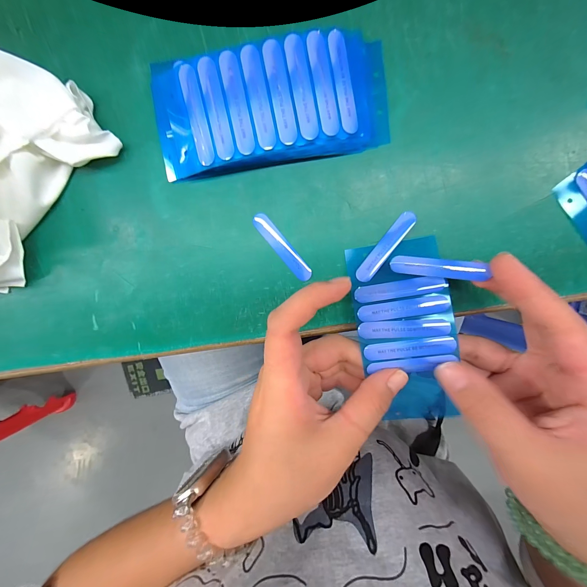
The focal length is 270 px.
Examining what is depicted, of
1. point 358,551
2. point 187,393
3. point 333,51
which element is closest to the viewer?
point 333,51

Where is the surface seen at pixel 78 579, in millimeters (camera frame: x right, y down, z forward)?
(-151, 200, 192)

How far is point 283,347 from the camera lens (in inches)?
5.40

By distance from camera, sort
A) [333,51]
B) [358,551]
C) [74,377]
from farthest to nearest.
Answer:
[74,377] → [358,551] → [333,51]

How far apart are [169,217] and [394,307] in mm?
150

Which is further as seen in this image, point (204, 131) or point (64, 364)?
point (64, 364)

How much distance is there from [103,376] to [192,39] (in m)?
1.205

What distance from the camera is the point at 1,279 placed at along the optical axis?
167mm

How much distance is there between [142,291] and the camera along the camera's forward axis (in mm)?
180

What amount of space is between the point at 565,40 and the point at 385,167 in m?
0.116

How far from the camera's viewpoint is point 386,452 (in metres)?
0.219

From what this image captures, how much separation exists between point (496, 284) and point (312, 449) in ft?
0.425

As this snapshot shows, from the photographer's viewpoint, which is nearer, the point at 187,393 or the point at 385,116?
the point at 385,116

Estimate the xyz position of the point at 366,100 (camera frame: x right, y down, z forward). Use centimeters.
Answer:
(4.2, -11.0, 15.7)

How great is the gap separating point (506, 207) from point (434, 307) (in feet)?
0.251

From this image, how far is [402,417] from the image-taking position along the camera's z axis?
27.0 cm

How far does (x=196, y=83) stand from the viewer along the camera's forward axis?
14.7 cm

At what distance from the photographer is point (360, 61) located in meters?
0.154

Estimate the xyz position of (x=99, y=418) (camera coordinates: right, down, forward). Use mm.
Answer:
(-772, 496, 1089)

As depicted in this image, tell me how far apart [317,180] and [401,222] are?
0.057 m

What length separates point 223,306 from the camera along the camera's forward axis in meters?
0.180

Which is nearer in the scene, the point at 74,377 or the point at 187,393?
the point at 187,393

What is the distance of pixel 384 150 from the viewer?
0.164 metres
